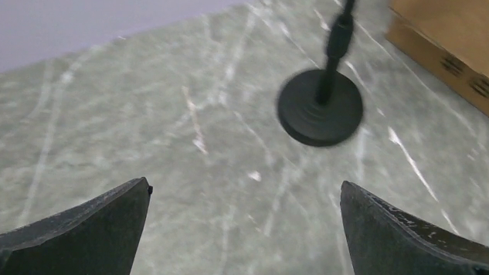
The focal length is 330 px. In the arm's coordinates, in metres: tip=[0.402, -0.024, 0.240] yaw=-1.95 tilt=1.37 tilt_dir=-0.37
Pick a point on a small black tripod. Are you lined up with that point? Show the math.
Small black tripod: at (320, 100)
Going straight down, the gripper lands at: (256, 265)
Offset right in the picture ~ 0.075 m
Offset up in the picture ~ 0.185 m
Picture right, in the arm's axes = (cos(yaw), sin(yaw)) = (cos(-1.95), sin(-1.95)) = (-0.370, -0.929)
Picture up, in the arm's axes = (-sin(yaw), cos(yaw)) = (0.929, -0.370)
Move = offset right * picture right + offset up * picture up = 0.075 * (-0.370, -0.929) + 0.185 * (0.929, -0.370) = (0.144, -0.138) m
Goal = tip + move = (0.402, -0.024) + (0.144, -0.138) = (0.546, -0.162) m
Length of the move = sqrt(0.144**2 + (-0.138)**2) = 0.199 m
Lined up (within 0.02 m)? 0.199 >= 0.02, so no
